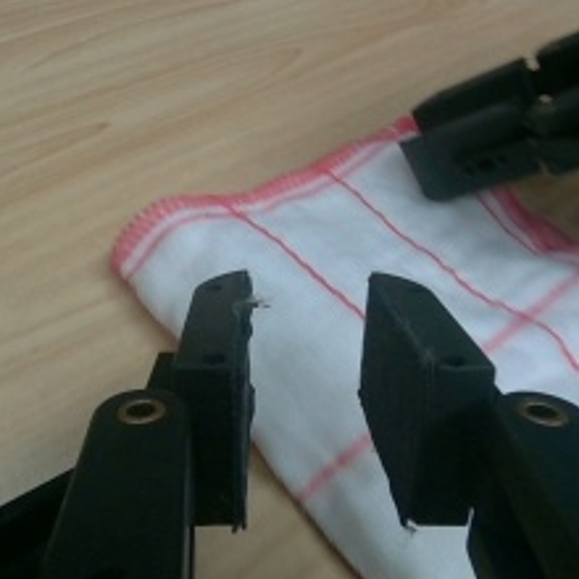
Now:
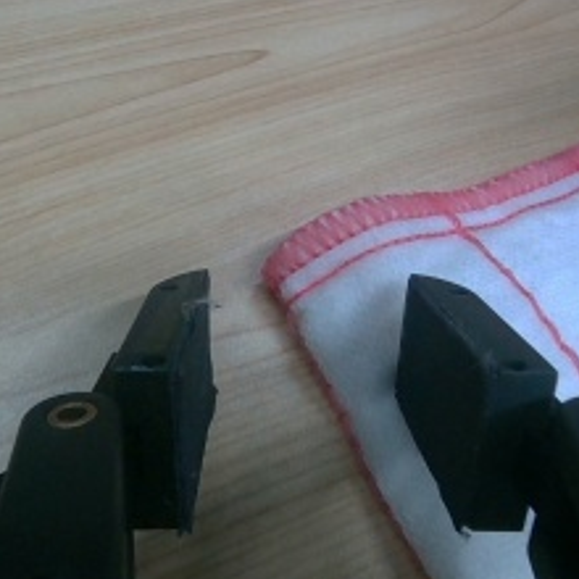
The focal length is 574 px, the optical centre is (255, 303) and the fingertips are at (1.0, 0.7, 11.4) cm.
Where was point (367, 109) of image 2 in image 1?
[182, 149]
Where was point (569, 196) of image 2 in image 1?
[315, 191]
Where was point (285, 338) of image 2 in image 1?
[130, 300]
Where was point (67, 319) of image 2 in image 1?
out of view
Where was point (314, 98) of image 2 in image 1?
[144, 148]
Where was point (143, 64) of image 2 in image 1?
[20, 145]
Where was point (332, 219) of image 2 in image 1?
[139, 217]
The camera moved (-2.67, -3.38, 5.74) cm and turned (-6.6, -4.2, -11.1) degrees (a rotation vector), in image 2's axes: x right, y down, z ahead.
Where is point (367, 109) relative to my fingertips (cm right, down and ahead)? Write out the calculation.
In image 1: (182, 149)
Lens distortion: small
Without the rotation = (182, 149) rotated by (6.6, 4.2, 11.1) degrees = (261, 69)
Parallax in x = 261 − 367 = -106 px
Pixels from centre = 261 − 255 = 6 px
Depth = (focal length × move right − pixels from centre × move ahead) ÷ parallax = (574 × (-2.67) − 6 × 5.74) ÷ (-106) = (-1532.58 − 34.44) ÷ (-106) = -1567.02 ÷ (-106) = 14.8 cm
Right of the camera = (x − centre x) × depth ÷ focal length = (367 − 255) × 14.8 ÷ 574 = 2.9 cm
Down from the camera = (y − centre y) × depth ÷ focal length = (109 − 303) × 14.8 ÷ 574 = -5.0 cm
From the fingertips = (right, down, depth) − fingertips = (2.9, -5.0, 14.8) − (1.0, 0.7, 11.4) = (1.9, -5.7, 3.4) cm
Between the fingers? no
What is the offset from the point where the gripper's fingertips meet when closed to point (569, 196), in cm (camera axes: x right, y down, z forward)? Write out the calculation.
In image 1: (315, 191)
Lens distortion: small
Without the rotation = (315, 191) rotated by (6.6, 4.2, 11.1) degrees = (388, 138)
Parallax in x = 388 − 569 = -181 px
Pixels from centre = 388 − 255 = 133 px
Depth = (focal length × move right − pixels from centre × move ahead) ÷ parallax = (574 × (-2.67) − 133 × 5.74) ÷ (-181) = (-1532.58 − 763.42) ÷ (-181) = -2296 ÷ (-181) = 12.7 cm
Right of the camera = (x − centre x) × depth ÷ focal length = (569 − 255) × 12.7 ÷ 574 = 6.9 cm
Down from the camera = (y − centre y) × depth ÷ focal length = (196 − 303) × 12.7 ÷ 574 = -2.4 cm
From the fingertips = (right, down, depth) − fingertips = (6.9, -2.4, 12.7) − (1.0, 0.7, 11.4) = (5.9, -3.1, 1.3) cm
Between the fingers? no
